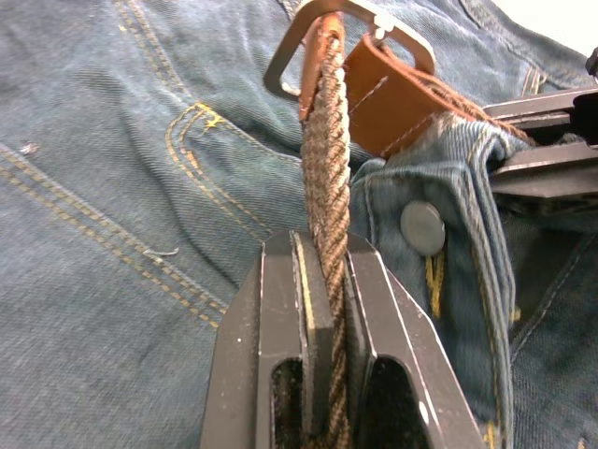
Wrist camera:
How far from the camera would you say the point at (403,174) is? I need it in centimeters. The camera is 11 centimeters from the point at (403,174).
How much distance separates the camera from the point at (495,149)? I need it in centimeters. The point at (495,149) sits about 10 centimeters away.
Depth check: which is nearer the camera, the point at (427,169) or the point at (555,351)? The point at (427,169) is nearer.
